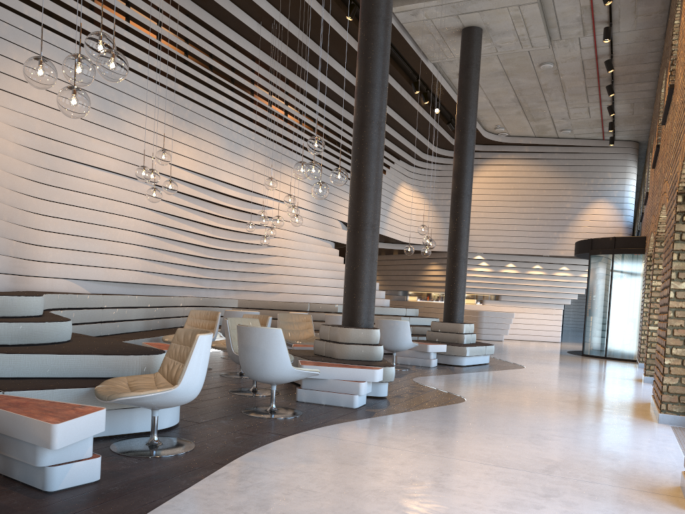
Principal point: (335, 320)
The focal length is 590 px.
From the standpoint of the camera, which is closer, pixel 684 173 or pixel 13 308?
pixel 13 308

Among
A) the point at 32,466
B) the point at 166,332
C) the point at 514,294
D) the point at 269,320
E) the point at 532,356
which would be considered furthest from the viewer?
the point at 514,294

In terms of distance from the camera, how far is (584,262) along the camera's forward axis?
1852 centimetres

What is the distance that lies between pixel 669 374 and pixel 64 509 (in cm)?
536

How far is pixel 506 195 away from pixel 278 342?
590 inches

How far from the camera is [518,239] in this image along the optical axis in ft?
59.2

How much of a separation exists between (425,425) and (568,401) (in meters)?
2.66

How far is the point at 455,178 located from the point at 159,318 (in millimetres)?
5737

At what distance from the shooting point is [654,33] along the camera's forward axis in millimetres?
10690

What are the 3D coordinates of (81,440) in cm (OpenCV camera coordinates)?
(-130, 61, 303)

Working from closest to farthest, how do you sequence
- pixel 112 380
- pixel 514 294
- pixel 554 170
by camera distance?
pixel 112 380, pixel 554 170, pixel 514 294

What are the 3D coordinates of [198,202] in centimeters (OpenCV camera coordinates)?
(-224, -193, 961)

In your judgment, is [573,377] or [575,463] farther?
[573,377]

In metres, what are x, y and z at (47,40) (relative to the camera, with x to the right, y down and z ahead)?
(-3.32, -3.22, 6.78)

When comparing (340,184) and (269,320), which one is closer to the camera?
(340,184)

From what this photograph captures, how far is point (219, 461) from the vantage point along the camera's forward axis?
359 cm

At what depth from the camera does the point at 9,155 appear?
6.36 metres

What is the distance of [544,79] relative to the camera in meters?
13.1

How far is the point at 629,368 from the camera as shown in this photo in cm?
1144

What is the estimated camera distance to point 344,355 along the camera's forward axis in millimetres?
6511

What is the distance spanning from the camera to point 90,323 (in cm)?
723

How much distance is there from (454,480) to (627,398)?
479 centimetres

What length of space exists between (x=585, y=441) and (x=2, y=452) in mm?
4078
